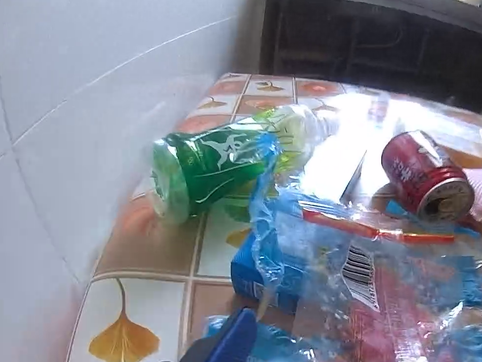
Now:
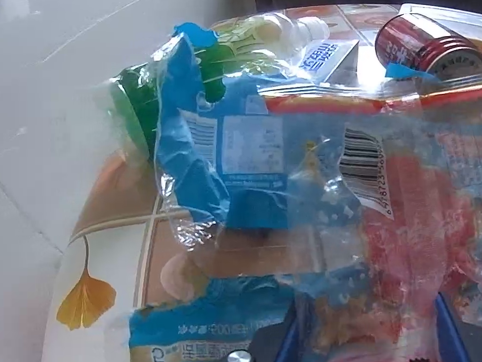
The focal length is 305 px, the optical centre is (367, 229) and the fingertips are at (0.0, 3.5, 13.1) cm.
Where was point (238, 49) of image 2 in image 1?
[275, 139]
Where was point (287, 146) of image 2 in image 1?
[314, 244]
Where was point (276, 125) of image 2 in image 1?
[310, 228]
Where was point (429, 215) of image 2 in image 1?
[401, 313]
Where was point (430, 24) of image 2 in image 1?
[432, 148]
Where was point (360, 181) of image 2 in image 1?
[356, 283]
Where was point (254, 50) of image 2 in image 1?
[285, 142]
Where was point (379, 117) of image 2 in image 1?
[374, 241]
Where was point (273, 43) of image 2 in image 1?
[299, 136]
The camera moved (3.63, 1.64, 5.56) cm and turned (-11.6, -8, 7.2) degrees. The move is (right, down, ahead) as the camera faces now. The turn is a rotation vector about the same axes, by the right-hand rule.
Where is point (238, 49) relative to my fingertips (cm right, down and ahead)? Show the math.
Same point in image 1: (275, 139)
Lens distortion: too large to triangulate
Depth by eye ≈ 18.6 cm
Right of the camera ≈ -9.7 cm
Down from the camera ≈ -13.6 cm
From the fingertips = (right, down, depth) - fingertips = (-9.7, -13.6, 18.6) - (0.0, 3.5, 13.1) = (-9.7, -17.1, 5.5) cm
Between the fingers? no
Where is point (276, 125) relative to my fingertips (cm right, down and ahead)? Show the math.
Same point in image 1: (310, 228)
Lens distortion: too large to triangulate
Depth by eye ≈ 12.5 cm
Right of the camera ≈ -4.0 cm
Down from the camera ≈ -4.6 cm
From the fingertips = (right, down, depth) - fingertips = (-4.0, -4.6, 12.5) - (0.0, 3.5, 13.1) = (-4.0, -8.1, -0.6) cm
Between the fingers? no
